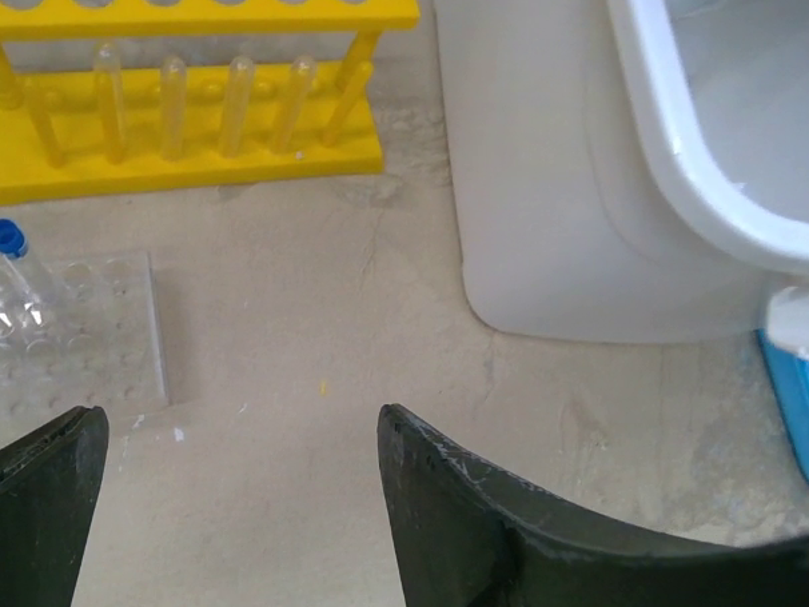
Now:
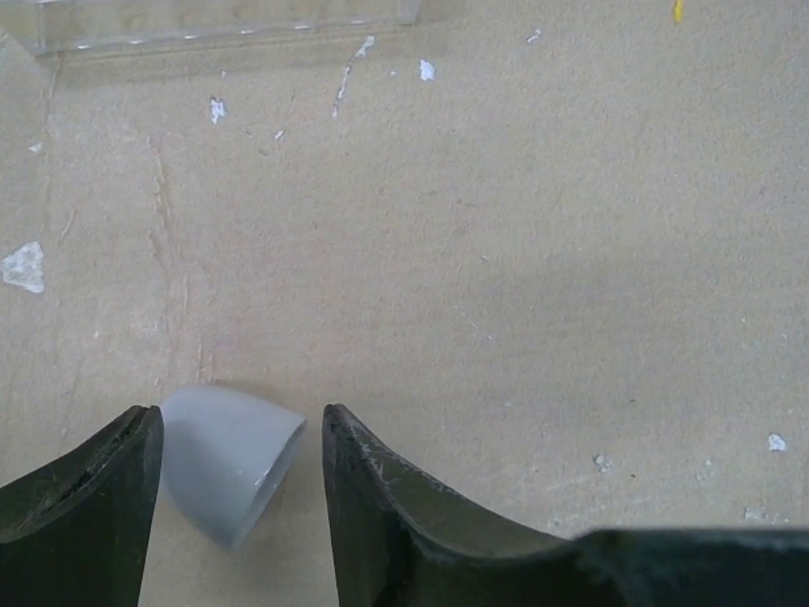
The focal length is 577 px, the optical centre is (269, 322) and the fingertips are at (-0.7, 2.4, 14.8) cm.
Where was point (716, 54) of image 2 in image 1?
[346, 412]
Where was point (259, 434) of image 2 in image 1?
out of view
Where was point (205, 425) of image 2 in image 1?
out of view
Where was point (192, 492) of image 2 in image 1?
out of view
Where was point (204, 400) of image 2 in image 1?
out of view
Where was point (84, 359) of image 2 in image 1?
out of view
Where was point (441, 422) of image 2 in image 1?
out of view
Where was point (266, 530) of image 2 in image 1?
out of view
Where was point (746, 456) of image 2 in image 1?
out of view
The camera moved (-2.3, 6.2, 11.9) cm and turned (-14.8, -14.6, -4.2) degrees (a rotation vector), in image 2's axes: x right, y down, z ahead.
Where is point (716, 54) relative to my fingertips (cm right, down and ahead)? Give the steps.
In image 1: (346, 412)
Lens distortion: small
With the camera's turn undone = (346, 412) rotated by (14.8, 14.6, 4.2) degrees = (502, 274)
Disparity in y = 274 - 54 = 220 px
Pixels from centre = 274 - 322 = -48 px
Depth = (focal length * move down - pixels from centre * move ahead) / disparity = (577 * 6.2 - (-48) * 11.9) / 220 = (3577.4 - (-571.2)) / 220 = 4148.6 / 220 = 18.9 cm
Right of the camera ~ 14.8 cm
Down from the camera ~ -8.9 cm
Offset = (right, down, depth) - fingertips = (14.8, -8.9, 18.9) - (-0.7, 2.4, 14.8) = (15.5, -11.3, 4.1) cm
Between the fingers? no
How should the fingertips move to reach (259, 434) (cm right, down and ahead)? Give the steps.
In image 1: out of view, so can't triangulate
Depth by eye ~ 16.4 cm
Right of the camera = (x - centre x) * depth / focal length = (259 - 269) * 16.4 / 577 = -0.3 cm
Down from the camera = (y - centre y) * depth / focal length = (434 - 322) * 16.4 / 577 = 3.2 cm
Offset = (right, down, depth) - fingertips = (-0.3, 3.2, 16.4) - (-0.7, 2.4, 14.8) = (0.4, 0.8, 1.6) cm
Between the fingers? maybe
